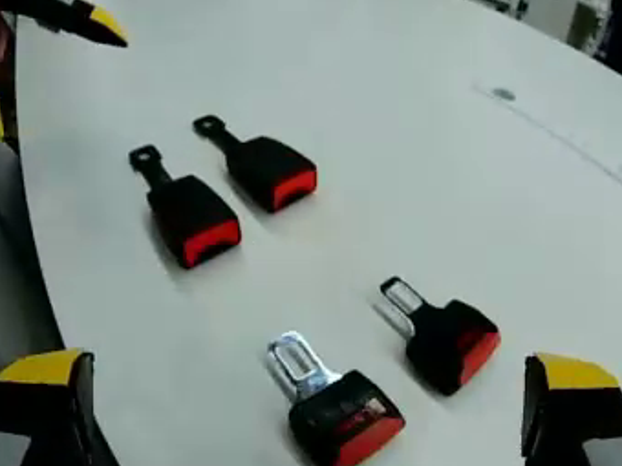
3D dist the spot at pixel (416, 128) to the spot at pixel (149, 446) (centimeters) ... 40.8
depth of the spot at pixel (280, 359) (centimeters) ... 23.8
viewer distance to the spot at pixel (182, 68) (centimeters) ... 49.3
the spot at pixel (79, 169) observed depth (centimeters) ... 33.7
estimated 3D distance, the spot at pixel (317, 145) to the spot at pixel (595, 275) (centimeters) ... 31.4
